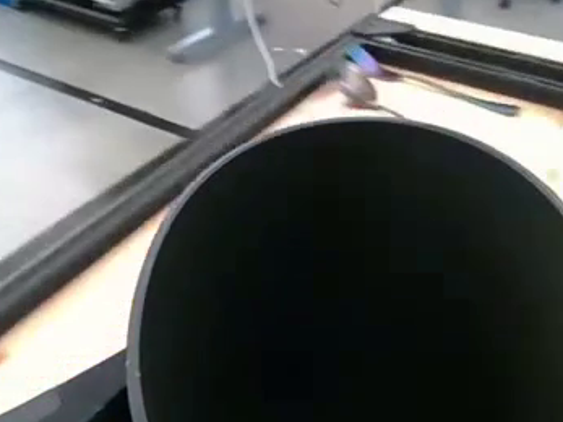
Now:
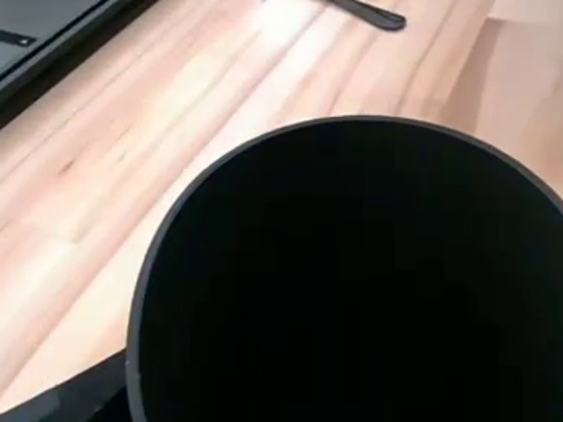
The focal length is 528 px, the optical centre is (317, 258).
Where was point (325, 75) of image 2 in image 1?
hidden
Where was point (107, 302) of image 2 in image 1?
hidden
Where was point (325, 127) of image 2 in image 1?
moved
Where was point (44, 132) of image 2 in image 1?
hidden
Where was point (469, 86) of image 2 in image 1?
hidden
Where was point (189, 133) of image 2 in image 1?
hidden
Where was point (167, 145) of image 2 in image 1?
hidden
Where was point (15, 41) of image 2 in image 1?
[89, 99]
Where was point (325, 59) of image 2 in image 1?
hidden
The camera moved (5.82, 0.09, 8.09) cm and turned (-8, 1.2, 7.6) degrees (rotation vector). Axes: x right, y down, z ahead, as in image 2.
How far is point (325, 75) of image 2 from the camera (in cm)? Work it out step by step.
In image 1: hidden, so can't triangulate
Depth ≈ 34.5 cm
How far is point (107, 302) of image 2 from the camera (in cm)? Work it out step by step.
In image 1: hidden, so can't triangulate
Depth ≈ 24.2 cm
